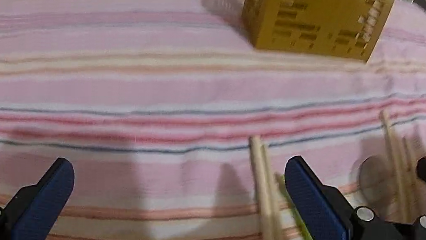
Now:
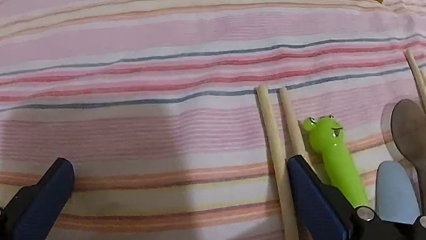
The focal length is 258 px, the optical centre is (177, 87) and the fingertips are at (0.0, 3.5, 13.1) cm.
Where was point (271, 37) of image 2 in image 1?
[262, 99]
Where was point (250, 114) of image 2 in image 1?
[239, 167]
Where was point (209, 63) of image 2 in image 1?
[207, 121]
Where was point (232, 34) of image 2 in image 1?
[228, 95]
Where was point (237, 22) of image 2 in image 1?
[233, 84]
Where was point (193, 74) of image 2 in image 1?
[193, 130]
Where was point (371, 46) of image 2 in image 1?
[349, 108]
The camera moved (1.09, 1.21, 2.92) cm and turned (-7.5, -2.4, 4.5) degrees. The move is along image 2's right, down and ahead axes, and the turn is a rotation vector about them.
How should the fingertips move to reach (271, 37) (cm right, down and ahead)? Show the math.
In image 1: (262, 99)
Lens distortion: too large to triangulate
Depth by eye ≈ 16.0 cm
Right of the camera ≈ 6.1 cm
Down from the camera ≈ -3.3 cm
Offset = (right, down, depth) − fingertips = (6.1, -3.3, 16.0) − (0.0, 3.5, 13.1) = (6.1, -6.8, 2.9) cm
Would the fingertips close on that exact spot? no
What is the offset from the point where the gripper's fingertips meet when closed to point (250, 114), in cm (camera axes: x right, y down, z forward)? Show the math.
In image 1: (239, 167)
Lens distortion: too large to triangulate
Depth by eye ≈ 12.7 cm
Right of the camera = (x − centre x) × depth / focal length = (250 − 177) × 12.7 / 258 = 3.6 cm
Down from the camera = (y − centre y) × depth / focal length = (114 − 87) × 12.7 / 258 = 1.3 cm
Offset = (right, down, depth) − fingertips = (3.6, 1.3, 12.7) − (0.0, 3.5, 13.1) = (3.6, -2.2, -0.4) cm
Would the fingertips close on that exact spot? no
